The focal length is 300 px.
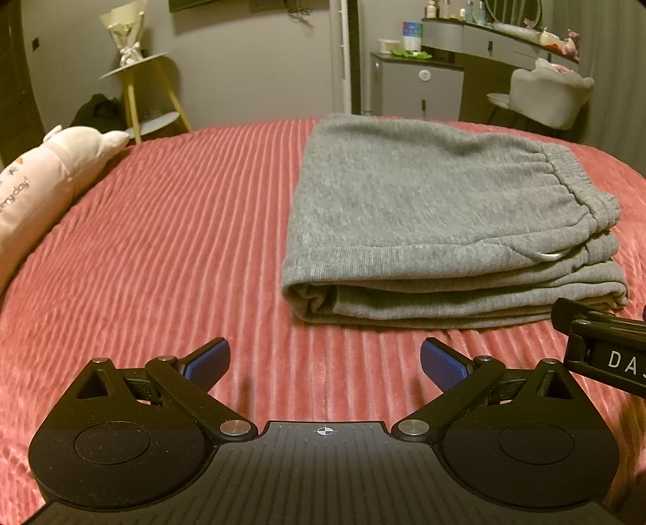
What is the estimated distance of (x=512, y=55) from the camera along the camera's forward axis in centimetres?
107.9

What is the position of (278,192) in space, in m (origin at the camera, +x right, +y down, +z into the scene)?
(-0.053, -0.093, 0.352)

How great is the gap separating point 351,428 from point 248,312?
18.2 centimetres

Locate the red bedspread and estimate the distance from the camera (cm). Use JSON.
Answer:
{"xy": [182, 242], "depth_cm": 30.3}

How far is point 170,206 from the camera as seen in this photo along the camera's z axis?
1.152ft

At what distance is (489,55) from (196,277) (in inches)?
69.83

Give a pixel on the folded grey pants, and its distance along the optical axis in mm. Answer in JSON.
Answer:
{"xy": [444, 218], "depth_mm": 214}

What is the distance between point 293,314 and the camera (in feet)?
0.757

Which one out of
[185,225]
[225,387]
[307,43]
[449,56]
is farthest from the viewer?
[307,43]

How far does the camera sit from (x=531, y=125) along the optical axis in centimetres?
132.4

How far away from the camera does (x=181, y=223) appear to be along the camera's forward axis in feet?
1.062

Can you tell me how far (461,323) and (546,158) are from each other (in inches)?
9.36

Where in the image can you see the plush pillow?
(45, 182)

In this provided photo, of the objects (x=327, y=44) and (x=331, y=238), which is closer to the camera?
(x=331, y=238)

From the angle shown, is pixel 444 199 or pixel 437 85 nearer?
pixel 444 199

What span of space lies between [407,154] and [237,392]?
10.41 inches

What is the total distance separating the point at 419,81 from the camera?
1300 mm

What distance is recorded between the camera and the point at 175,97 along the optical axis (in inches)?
70.25

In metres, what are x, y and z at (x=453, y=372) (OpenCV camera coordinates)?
(0.050, 0.039, 0.102)

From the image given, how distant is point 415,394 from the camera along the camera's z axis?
18.0 cm
